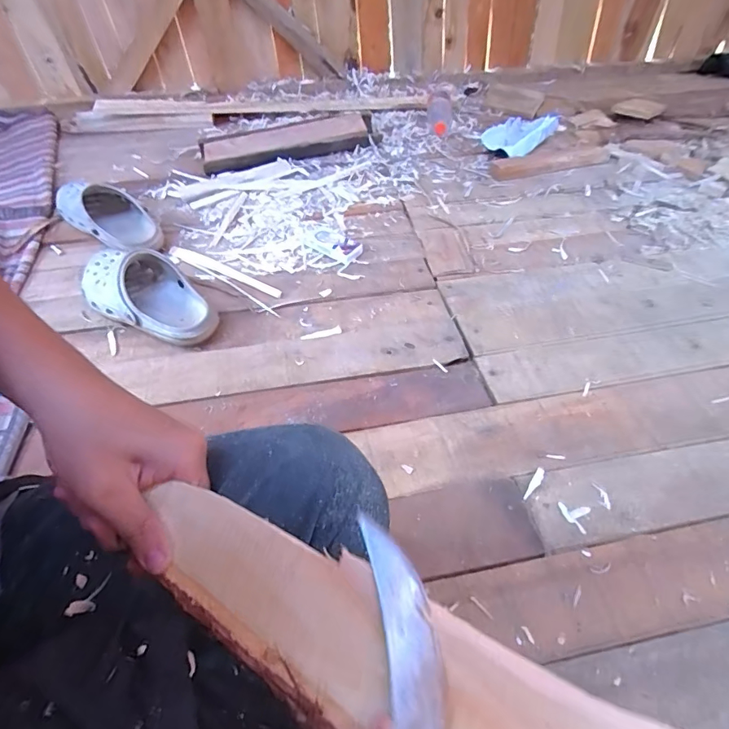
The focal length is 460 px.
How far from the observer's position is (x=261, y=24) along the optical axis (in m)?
1.236

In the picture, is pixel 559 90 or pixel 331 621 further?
pixel 559 90

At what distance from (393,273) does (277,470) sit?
584 millimetres

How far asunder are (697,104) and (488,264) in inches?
42.32

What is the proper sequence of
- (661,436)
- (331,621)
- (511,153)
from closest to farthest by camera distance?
1. (331,621)
2. (661,436)
3. (511,153)

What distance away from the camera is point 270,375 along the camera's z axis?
2.133ft

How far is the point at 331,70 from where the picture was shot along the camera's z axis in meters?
1.334

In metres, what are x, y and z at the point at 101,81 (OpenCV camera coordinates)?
(-0.707, -0.761, 1.247)

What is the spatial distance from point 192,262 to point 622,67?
1.414m

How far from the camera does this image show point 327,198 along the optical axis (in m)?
0.977

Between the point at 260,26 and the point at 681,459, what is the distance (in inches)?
54.75

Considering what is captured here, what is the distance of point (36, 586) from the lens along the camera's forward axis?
0.270 m

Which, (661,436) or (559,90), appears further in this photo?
(559,90)

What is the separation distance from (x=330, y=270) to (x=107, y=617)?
26.19 inches

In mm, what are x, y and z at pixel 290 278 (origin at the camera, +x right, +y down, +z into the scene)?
(-130, -150, 809)

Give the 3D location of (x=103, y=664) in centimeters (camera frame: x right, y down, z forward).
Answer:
(-12.5, 14.3, 21.7)

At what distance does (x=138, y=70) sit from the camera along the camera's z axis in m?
1.251

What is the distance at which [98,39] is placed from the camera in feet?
3.926

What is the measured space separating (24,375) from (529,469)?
1.646ft

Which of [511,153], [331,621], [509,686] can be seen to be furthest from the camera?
[511,153]

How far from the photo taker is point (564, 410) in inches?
24.12

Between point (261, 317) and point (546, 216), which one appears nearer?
point (261, 317)

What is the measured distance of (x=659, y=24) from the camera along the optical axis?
1367 millimetres
